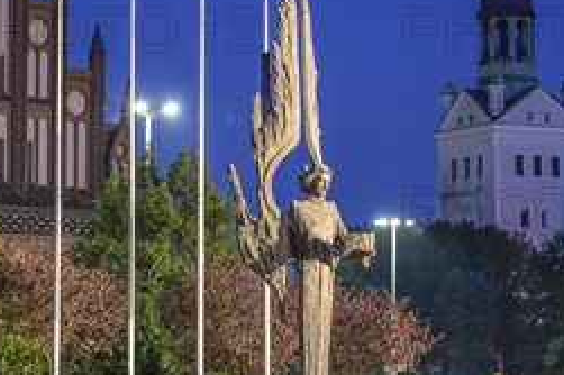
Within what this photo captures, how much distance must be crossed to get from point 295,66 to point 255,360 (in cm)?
3890

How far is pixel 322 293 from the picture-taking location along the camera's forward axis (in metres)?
30.5

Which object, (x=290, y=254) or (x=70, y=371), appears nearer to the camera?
(x=290, y=254)

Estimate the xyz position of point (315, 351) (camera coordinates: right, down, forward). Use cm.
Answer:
(48, 233, 3068)

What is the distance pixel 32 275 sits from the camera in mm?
65569

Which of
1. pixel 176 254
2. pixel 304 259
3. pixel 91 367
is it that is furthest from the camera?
pixel 176 254

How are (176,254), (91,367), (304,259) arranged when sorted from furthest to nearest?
(176,254) → (91,367) → (304,259)

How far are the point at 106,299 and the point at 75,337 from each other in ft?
5.53

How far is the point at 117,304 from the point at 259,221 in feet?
114

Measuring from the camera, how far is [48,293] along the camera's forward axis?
65.5 meters

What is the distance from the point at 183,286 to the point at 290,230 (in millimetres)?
40769

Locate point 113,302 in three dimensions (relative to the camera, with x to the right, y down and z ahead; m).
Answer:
(-5.16, 3.51, 65.73)

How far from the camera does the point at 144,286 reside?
67.9 metres

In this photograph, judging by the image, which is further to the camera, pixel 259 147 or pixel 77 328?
pixel 77 328

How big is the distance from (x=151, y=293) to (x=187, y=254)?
31.5ft

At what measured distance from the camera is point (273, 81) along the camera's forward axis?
33.2m

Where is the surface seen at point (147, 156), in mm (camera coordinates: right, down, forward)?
(-4812, -1118, 76505)

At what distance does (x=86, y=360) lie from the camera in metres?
64.9

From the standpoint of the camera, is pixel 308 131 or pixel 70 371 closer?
pixel 308 131

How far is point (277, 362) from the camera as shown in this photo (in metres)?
71.6

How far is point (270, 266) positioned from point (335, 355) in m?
49.3

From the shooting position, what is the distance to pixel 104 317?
6486 centimetres

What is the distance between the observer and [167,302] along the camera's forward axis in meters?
71.1
